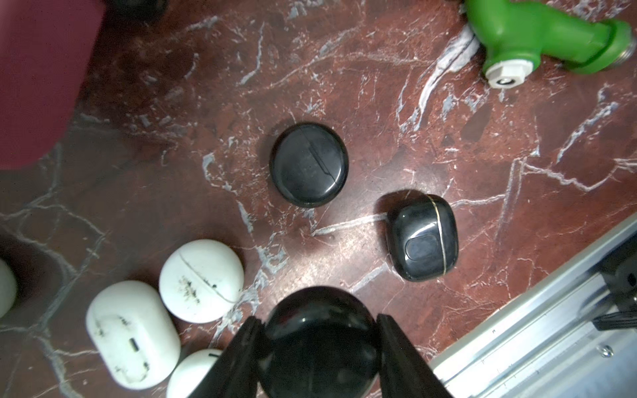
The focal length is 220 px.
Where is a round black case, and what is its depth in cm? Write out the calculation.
Location: (309, 164)
Endpoints: (270, 157), (348, 171)
Size in the image = √((348 - 270)² + (171 - 157)²) = 79 px
Actual size ≈ 4.7 cm
Distance = focal length · actual size / size in the image = 220 · 4.7 / 79 = 13.1 cm
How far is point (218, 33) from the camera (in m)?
0.135
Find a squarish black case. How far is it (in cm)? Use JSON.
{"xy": [422, 238], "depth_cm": 14.1}
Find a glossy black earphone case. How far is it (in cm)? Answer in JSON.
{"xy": [319, 348], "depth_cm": 7.4}
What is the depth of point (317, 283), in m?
0.164
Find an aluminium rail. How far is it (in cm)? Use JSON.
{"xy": [552, 327], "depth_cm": 18.6}
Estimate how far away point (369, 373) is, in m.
0.063
